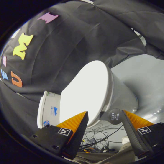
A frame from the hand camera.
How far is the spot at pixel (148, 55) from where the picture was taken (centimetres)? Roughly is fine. around 46 centimetres
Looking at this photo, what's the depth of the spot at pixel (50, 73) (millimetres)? around 992 millimetres
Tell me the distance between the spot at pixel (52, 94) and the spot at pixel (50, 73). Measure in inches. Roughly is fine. around 21 inches
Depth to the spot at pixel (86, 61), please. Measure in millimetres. around 942 millimetres
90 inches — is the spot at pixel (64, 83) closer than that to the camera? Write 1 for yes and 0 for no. 1
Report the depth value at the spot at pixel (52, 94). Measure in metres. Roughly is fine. around 0.59 metres
